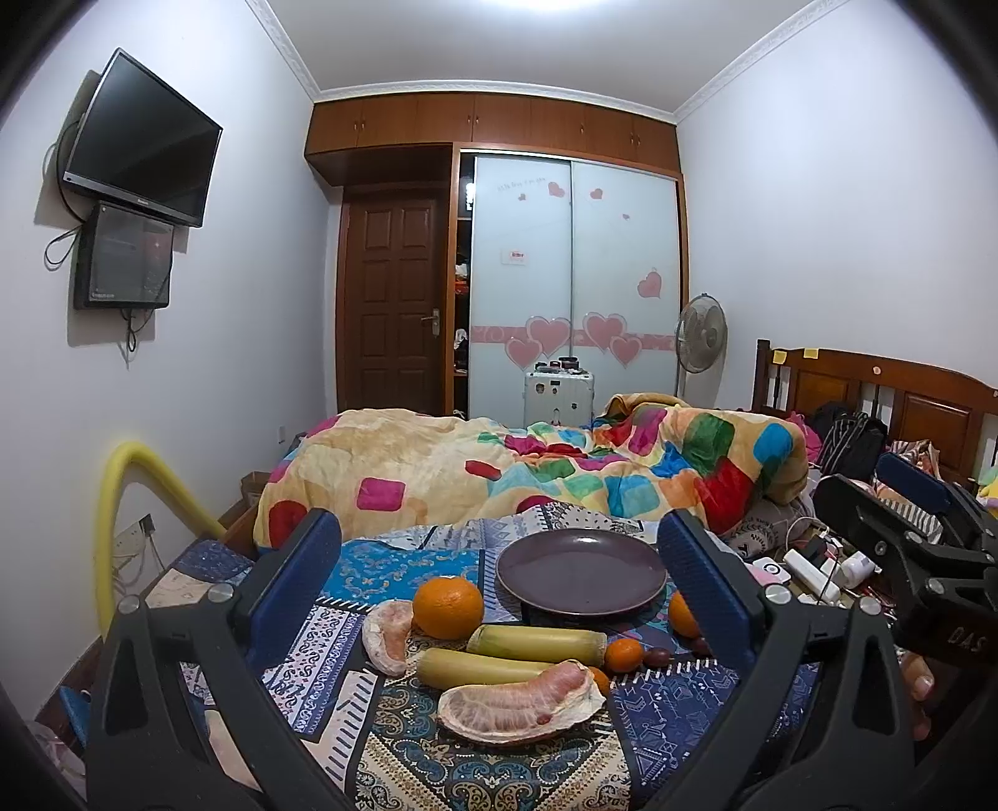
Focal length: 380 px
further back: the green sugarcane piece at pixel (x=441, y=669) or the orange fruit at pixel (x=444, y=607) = the orange fruit
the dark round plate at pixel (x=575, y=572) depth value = 41.6 cm
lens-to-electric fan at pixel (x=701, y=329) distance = 180.6 cm
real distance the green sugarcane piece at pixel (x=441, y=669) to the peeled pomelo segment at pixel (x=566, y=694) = 9.7 cm
